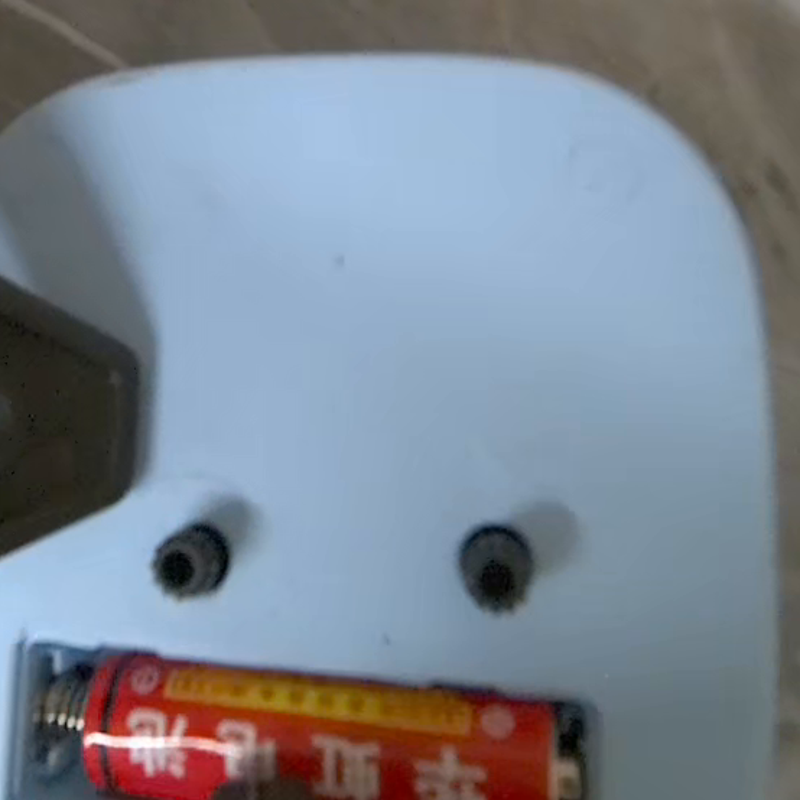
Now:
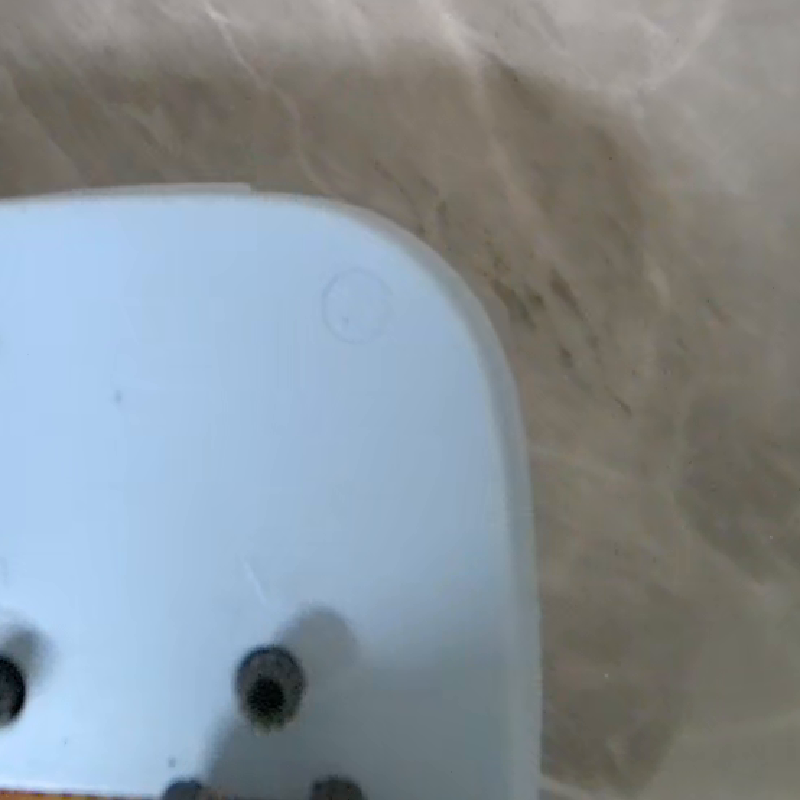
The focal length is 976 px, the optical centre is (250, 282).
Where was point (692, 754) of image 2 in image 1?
out of view
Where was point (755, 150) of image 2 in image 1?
out of view
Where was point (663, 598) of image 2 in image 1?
out of view
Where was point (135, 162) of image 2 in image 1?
[328, 24]
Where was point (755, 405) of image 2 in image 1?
out of view
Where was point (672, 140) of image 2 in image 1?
out of view
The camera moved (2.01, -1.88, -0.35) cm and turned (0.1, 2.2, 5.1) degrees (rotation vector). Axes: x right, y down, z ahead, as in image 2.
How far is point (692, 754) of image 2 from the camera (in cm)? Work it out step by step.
In image 1: out of view, so can't triangulate
Depth by eye ≈ 12.5 cm
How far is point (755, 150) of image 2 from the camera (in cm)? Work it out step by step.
In image 1: out of view, so can't triangulate
Depth by eye ≈ 13.1 cm
